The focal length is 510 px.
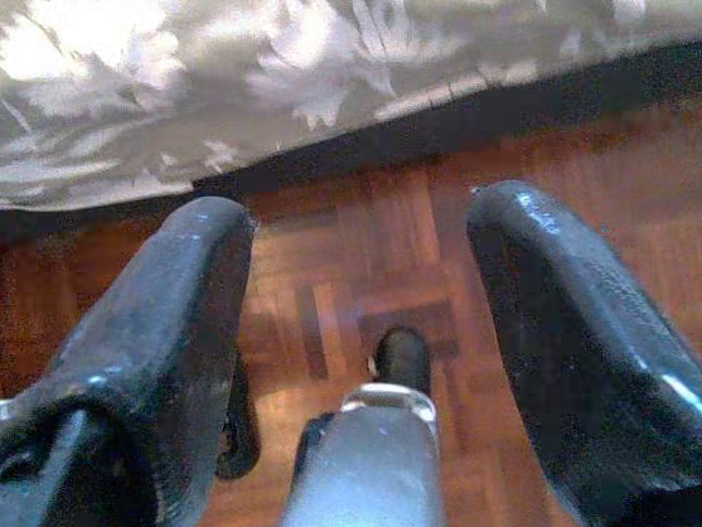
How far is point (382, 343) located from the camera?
0.685 metres

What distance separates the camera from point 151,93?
1.053 ft

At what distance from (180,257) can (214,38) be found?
260 mm

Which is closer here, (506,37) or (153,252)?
(153,252)

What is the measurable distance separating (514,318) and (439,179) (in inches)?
24.01

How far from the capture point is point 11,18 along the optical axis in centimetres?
28.2

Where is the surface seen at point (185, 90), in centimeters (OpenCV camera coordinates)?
(-10.6, -11.1, 32.0)

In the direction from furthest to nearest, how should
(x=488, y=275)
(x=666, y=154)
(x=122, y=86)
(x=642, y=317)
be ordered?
(x=666, y=154)
(x=122, y=86)
(x=488, y=275)
(x=642, y=317)

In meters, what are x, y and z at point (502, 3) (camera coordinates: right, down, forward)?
(0.092, -0.159, 0.299)

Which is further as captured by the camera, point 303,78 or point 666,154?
point 666,154

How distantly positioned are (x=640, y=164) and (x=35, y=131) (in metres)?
0.673

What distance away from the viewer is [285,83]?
329 millimetres

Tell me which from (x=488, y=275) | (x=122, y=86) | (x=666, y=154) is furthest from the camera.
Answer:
(x=666, y=154)

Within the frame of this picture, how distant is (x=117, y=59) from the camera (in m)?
0.296

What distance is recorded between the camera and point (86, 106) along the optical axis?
0.324 metres

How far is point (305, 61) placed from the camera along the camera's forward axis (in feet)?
1.022

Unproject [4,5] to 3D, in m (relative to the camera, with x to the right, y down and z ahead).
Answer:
(-0.195, -0.145, 0.279)

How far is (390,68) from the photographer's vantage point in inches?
13.46

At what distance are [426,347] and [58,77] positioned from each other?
523 mm

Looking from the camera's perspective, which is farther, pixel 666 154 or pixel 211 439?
pixel 666 154

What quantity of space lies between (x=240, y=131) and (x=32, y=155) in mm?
152

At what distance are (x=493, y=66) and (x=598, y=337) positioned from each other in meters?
0.366

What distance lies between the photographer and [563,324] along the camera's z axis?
0.066 m
